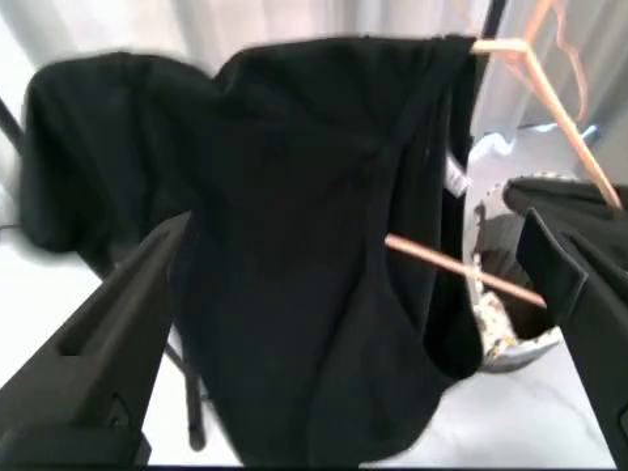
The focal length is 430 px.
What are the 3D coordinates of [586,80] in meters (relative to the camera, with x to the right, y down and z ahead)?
(1.160, -0.659, 1.763)

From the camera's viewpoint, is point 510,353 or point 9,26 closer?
point 510,353

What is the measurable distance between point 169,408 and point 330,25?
124.1 centimetres

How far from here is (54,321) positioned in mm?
1422

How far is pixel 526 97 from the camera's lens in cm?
169.7

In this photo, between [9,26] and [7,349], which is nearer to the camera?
[9,26]

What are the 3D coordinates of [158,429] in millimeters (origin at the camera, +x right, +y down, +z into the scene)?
(-435, 549, 1200)

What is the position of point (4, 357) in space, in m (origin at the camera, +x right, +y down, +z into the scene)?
(-0.977, 0.387, 1.354)

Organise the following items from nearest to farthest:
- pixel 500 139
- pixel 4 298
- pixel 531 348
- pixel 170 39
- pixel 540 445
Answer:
1. pixel 531 348
2. pixel 540 445
3. pixel 170 39
4. pixel 4 298
5. pixel 500 139

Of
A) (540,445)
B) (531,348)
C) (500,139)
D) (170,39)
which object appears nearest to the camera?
(531,348)

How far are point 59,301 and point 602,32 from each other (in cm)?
222.5

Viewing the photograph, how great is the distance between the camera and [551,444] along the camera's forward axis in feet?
3.686

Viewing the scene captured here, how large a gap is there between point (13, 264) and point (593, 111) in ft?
8.102

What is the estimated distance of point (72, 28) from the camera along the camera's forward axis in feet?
3.888

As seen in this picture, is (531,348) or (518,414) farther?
(518,414)

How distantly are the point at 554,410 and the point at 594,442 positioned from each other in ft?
0.388

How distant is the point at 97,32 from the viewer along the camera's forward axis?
1.204m

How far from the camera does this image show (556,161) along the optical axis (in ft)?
5.916

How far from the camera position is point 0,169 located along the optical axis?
1.478m

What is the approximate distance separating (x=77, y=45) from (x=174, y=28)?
0.902 ft

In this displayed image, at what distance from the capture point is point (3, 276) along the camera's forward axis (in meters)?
1.543

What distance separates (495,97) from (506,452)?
4.252ft

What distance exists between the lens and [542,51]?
1548 mm
